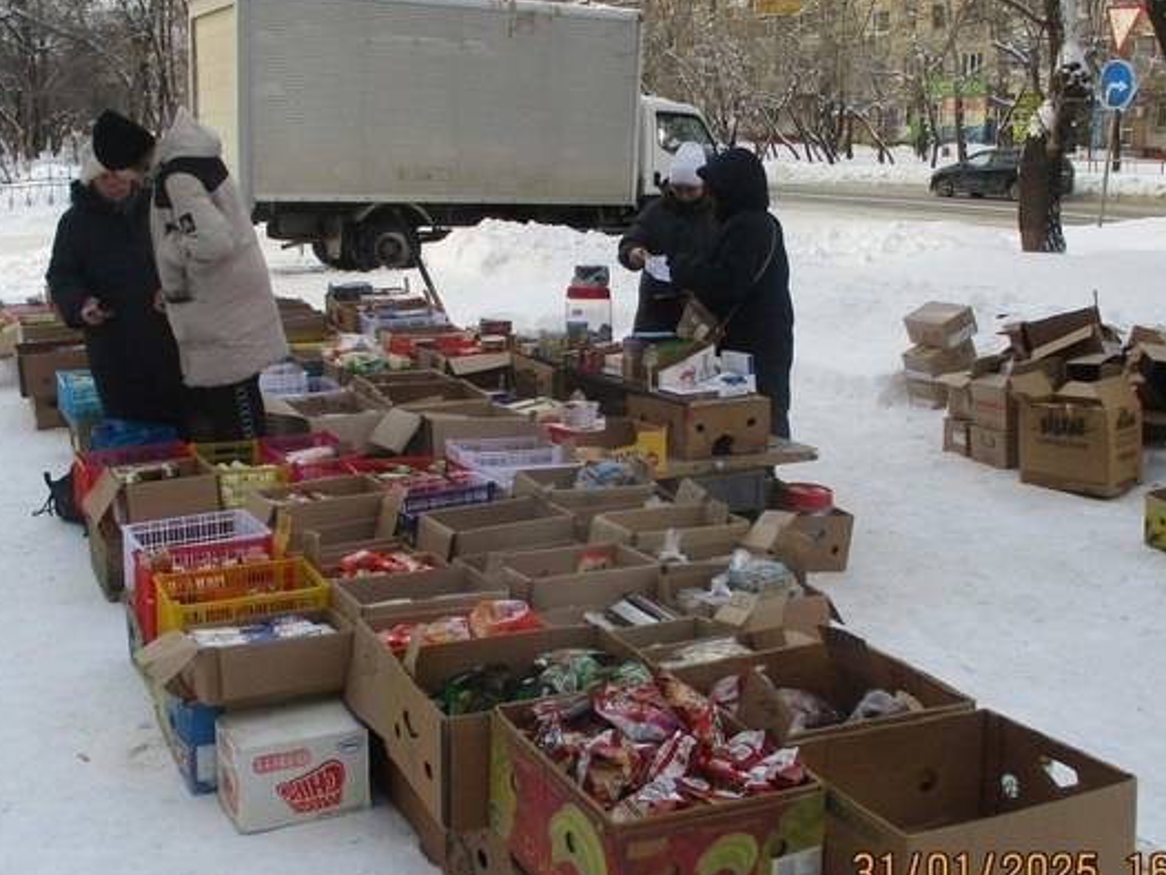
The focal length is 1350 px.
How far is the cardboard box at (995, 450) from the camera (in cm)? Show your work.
Endpoints: (968, 447), (1016, 447)
True size: about 25.8 cm
Size in pixels = 1016 - 968 = 48 px
Distance from the camera = focal length * true size / size in pixels = 1350 * 25.8 / 48 = 725.6 cm
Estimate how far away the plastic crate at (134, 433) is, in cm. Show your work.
Endpoints: (91, 433), (178, 433)
True size: about 38.1 cm
Size in pixels = 178 - 91 = 87 px
Distance from the camera = focal length * true size / size in pixels = 1350 * 38.1 / 87 = 591.2 cm
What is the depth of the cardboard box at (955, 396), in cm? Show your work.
Endpoints: (963, 370), (963, 421)
True size: about 28.5 cm
Size in pixels = 421 - 370 = 51 px
Distance from the camera = focal length * true size / size in pixels = 1350 * 28.5 / 51 = 754.4 cm
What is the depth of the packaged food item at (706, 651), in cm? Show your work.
Endpoints: (660, 666), (750, 650)
True size: about 23.2 cm
Size in pixels = sqrt((750 - 660)^2 + (666 - 650)^2) = 91 px
Distance from the camera = focal length * true size / size in pixels = 1350 * 23.2 / 91 = 344.2 cm
